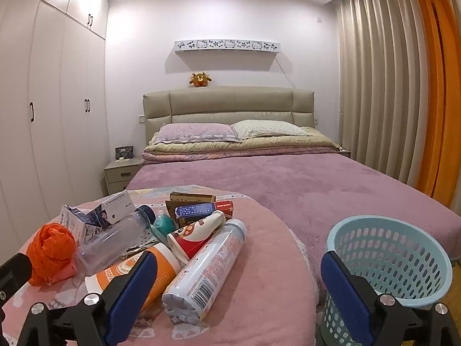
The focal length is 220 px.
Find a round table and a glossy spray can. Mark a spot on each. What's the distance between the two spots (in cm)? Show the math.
Round table: at (242, 321), depth ≈ 21.3 cm
Glossy spray can: at (206, 268), depth ≈ 22.8 cm
Gap across the image ≈ 7.1 cm
Depth gap = 22.8 − 21.3 = 1.5 cm
Straight-line distance = √(gap across the image² + depth gap²) = √(7.1² + 1.5²) = 7.3 cm
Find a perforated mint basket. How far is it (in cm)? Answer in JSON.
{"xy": [391, 271], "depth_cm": 42.3}
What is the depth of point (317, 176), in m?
1.24
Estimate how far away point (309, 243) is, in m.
0.64
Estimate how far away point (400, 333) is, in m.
0.05
